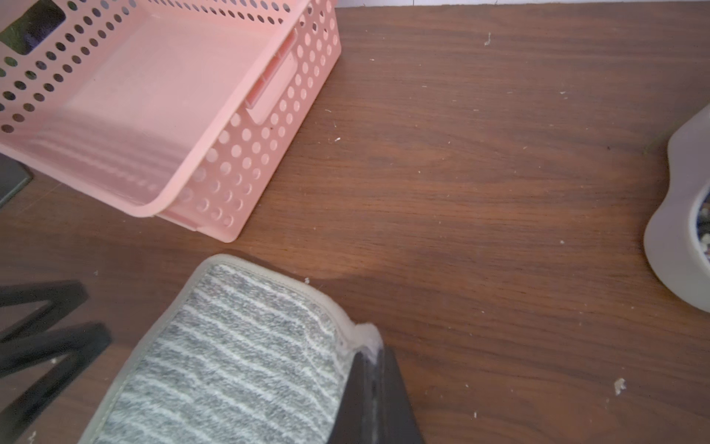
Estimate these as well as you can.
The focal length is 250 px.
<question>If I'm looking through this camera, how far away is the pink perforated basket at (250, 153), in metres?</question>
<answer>about 0.207m</answer>
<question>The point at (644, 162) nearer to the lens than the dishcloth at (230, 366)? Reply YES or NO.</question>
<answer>NO</answer>
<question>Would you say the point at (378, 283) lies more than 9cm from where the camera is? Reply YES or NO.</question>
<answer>YES</answer>
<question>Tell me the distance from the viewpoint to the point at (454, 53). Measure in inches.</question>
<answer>about 11.1in</answer>
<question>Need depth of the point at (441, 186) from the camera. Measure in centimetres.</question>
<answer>about 22.4cm</answer>
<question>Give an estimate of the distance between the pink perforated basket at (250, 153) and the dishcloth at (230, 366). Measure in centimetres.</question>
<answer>about 15.1cm</answer>
